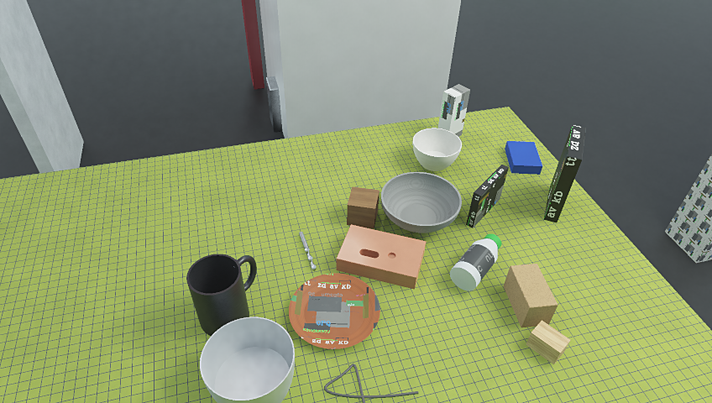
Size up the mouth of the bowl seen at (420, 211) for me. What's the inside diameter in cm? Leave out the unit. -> 13.5
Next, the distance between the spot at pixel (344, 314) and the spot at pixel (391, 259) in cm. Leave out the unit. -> 11.8
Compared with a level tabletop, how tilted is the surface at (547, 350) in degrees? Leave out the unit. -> 90
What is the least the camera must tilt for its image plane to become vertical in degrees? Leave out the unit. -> 42
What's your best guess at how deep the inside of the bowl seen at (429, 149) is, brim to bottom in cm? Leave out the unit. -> 4.5
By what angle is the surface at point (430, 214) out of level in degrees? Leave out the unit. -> 1
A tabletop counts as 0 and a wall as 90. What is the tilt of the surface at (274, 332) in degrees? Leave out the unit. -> 85
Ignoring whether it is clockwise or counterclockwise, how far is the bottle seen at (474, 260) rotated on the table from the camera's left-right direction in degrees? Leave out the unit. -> 52
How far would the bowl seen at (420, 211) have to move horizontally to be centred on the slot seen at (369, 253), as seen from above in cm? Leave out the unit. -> 14.9
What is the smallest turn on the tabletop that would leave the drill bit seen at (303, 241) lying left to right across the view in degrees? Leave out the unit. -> 70
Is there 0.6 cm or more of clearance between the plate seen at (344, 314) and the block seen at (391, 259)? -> Yes.
